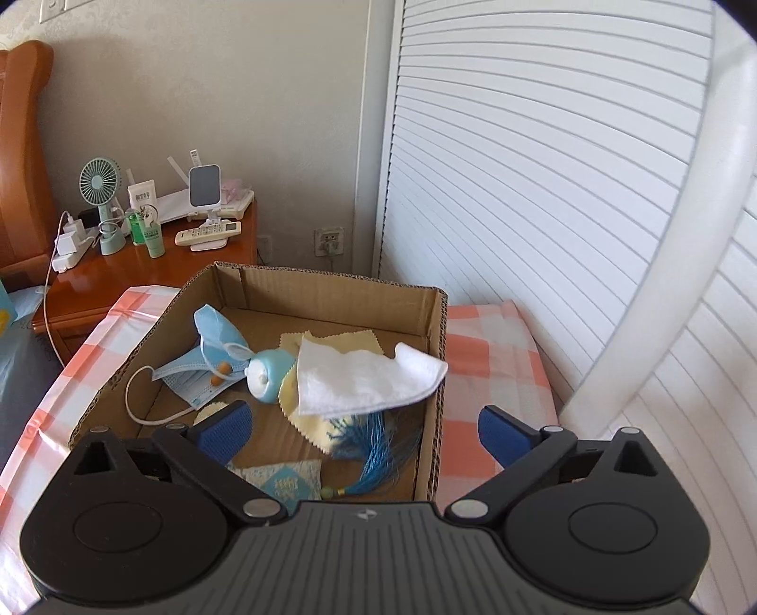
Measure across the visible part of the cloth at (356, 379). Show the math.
Real span ~ 10.5 cm
Edges: (297, 376), (439, 384)
Span in the image = sqrt((439 - 297)**2 + (384 - 376)**2) = 142 px
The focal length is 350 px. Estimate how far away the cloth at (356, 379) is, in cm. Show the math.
Distance from the camera = focal length * real span / span in the image = 350 * 10.5 / 142 = 25.9 cm
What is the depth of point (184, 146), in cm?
69.0
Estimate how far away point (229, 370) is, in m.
0.289
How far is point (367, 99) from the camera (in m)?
0.731
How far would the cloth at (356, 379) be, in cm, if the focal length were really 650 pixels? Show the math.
Distance from the camera = focal length * real span / span in the image = 650 * 10.5 / 142 = 48.1 cm
